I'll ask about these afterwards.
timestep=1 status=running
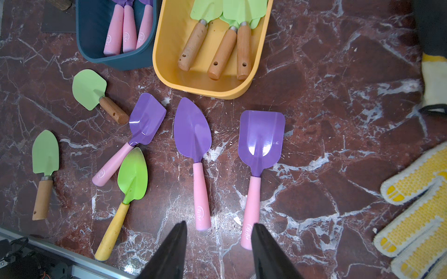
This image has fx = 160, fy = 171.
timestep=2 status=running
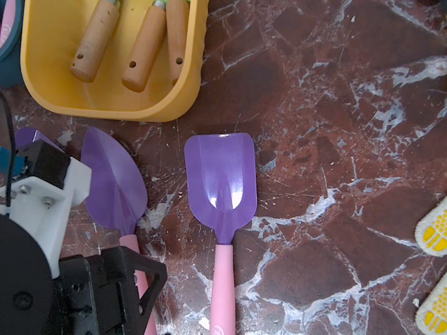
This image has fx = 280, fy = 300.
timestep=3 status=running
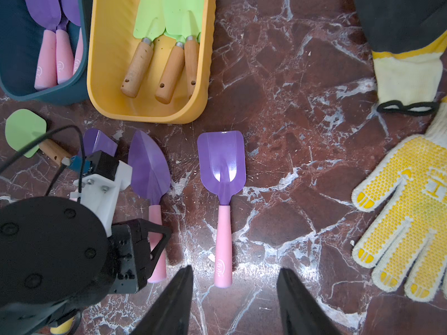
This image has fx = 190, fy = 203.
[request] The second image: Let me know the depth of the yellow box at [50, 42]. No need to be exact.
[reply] Close to 297 mm.
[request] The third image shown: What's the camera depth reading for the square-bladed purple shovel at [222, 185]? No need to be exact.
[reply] I'd say 281 mm.
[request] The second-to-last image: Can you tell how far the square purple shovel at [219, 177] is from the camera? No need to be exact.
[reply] Maybe 280 mm.
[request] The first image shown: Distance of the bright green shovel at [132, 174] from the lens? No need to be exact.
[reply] Depth: 323 mm.
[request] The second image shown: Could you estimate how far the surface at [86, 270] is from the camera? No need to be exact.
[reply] 181 mm or so.
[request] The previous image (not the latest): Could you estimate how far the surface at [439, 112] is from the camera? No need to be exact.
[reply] Close to 253 mm.
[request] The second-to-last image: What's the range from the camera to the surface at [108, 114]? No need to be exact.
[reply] 251 mm or so.
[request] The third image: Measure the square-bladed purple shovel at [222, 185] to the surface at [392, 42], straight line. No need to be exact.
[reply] Estimated: 279 mm.
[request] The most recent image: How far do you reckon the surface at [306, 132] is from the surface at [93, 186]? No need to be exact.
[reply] Best guess: 278 mm.
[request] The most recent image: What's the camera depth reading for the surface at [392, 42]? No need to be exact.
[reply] The surface at [392, 42] sits about 225 mm away.
